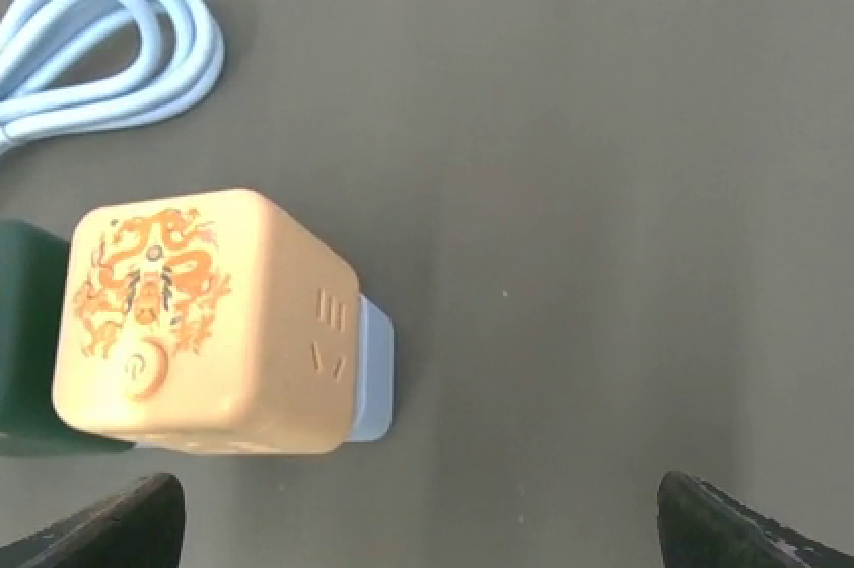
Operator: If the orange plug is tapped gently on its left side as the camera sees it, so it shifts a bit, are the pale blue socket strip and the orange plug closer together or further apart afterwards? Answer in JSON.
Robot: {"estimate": "closer together"}
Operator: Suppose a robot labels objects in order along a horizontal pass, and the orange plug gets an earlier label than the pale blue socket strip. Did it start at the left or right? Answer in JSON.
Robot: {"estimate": "left"}
